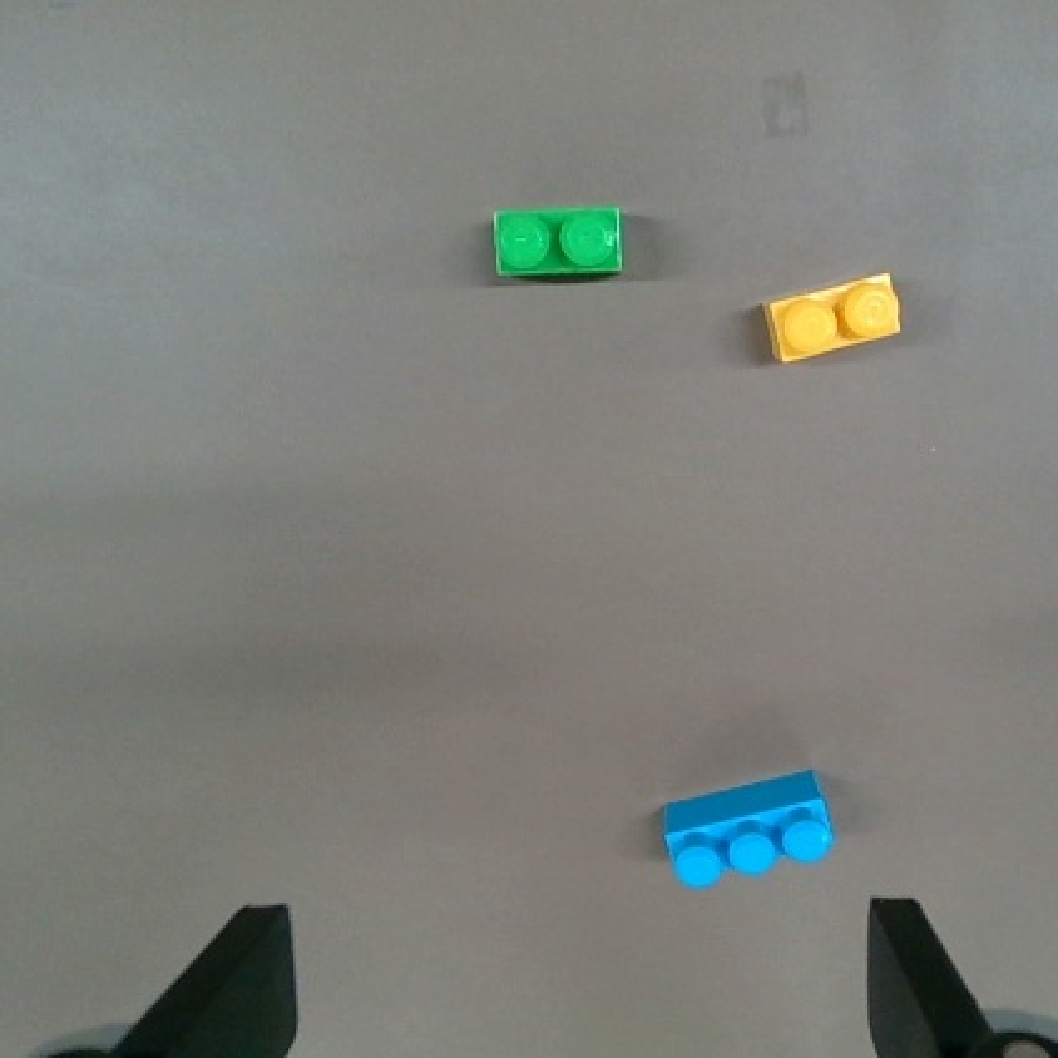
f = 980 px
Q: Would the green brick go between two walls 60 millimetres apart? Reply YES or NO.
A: YES.
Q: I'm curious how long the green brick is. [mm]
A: About 59 millimetres.
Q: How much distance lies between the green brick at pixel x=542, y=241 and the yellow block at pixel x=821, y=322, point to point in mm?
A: About 143 millimetres.
